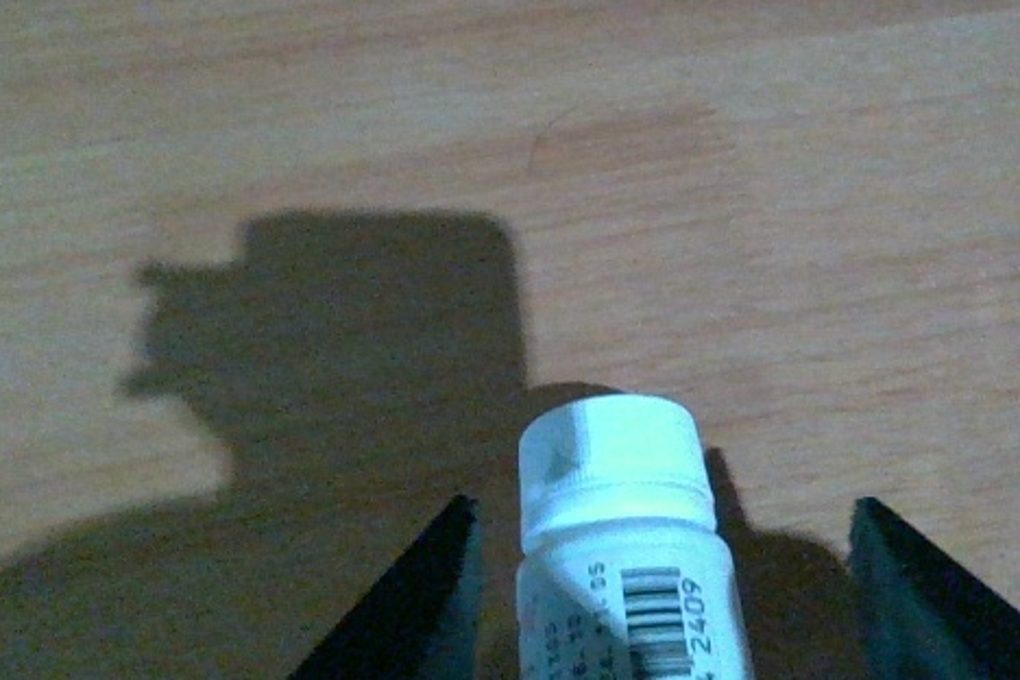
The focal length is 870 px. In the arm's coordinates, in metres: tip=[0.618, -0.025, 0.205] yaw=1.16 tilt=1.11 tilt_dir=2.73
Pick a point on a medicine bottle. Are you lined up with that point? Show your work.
Medicine bottle: at (622, 639)
Spot straight below the gripper: (656, 529)
Error right in the image ≈ -0.004 m
Error up in the image ≈ -0.013 m
Image right, in the arm's axes = (cos(yaw), sin(yaw)) = (cos(1.16), sin(1.16)) = (0.399, 0.917)
Image up, in the arm's axes = (-sin(yaw), cos(yaw)) = (-0.917, 0.399)
Move = error right * image right + error up * image up = -0.004 * (0.399, 0.917) + (-0.013) * (-0.917, 0.399) = (0.010, -0.009) m
Target = tip + move = (0.618, -0.025) + (0.010, -0.009) = (0.628, -0.034) m
Distance to move = sqrt(0.010^2 + (-0.009)^2) = 0.013 m
Lined up (within 0.02 m)? 0.013 < 0.02, so yes
